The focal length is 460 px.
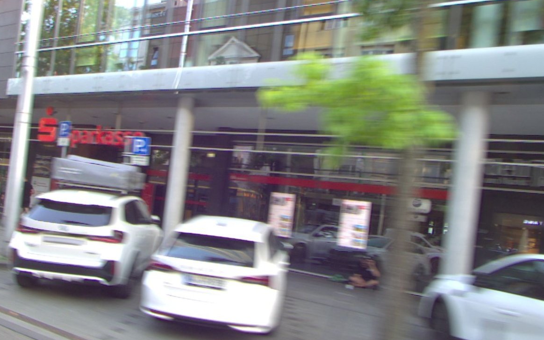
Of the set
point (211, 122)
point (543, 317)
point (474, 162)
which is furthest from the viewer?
point (211, 122)

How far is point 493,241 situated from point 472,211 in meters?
2.97

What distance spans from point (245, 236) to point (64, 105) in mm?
10827

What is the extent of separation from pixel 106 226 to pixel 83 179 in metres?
1.23

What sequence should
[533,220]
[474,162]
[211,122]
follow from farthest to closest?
1. [211,122]
2. [533,220]
3. [474,162]

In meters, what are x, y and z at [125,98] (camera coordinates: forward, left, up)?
(12.16, 3.91, 1.83)

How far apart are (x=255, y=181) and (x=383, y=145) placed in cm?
933

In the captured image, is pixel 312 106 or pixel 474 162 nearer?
pixel 312 106

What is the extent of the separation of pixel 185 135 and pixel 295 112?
23.4 ft

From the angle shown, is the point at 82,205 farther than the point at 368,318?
No

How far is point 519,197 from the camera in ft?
35.6

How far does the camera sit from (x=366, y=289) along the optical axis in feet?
37.7

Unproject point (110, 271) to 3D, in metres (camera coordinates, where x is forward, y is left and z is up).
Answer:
(6.43, 2.36, -1.41)

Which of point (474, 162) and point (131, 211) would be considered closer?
point (131, 211)

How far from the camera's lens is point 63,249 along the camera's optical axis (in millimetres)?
6299

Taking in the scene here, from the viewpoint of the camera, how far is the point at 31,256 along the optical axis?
20.5 feet

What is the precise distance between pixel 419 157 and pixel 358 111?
2.55 feet

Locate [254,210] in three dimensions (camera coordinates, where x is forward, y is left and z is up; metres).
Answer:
(15.28, 0.59, -1.30)

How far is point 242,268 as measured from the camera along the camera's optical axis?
5383mm

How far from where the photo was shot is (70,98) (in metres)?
13.1

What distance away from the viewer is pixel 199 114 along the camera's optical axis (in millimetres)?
12572

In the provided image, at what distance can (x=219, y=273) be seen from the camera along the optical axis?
5.29 metres

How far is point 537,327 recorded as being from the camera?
4.69 metres
